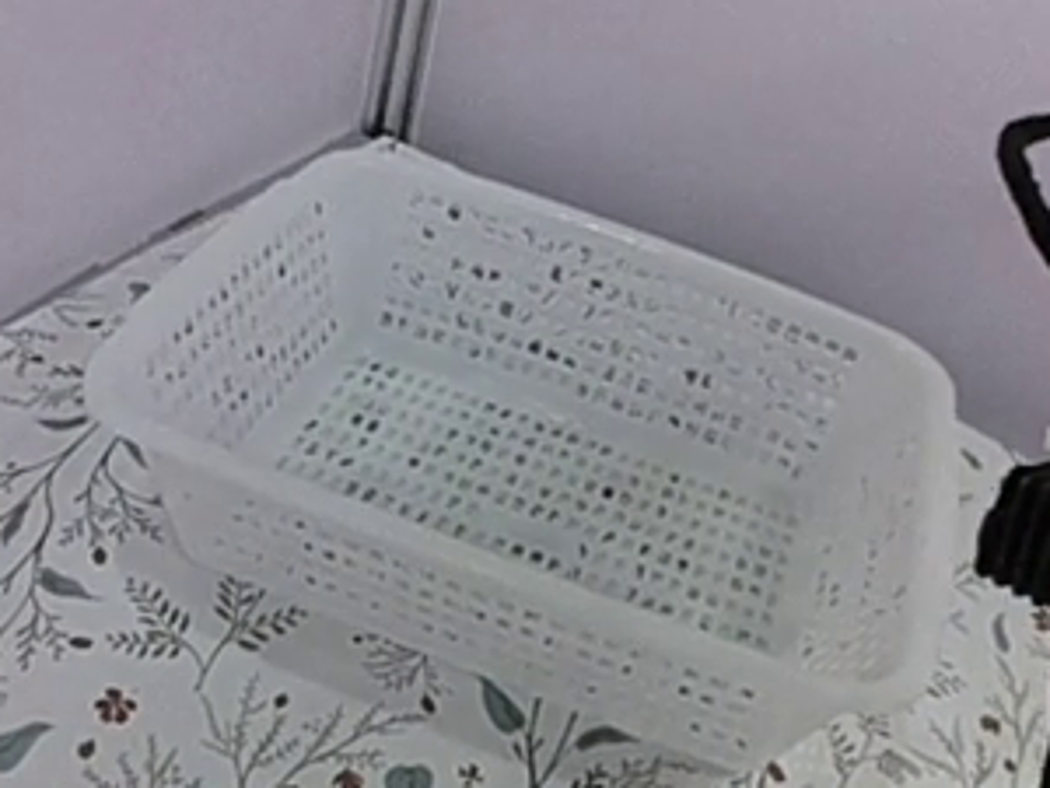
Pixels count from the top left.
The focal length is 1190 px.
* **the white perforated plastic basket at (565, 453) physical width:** 350 mm
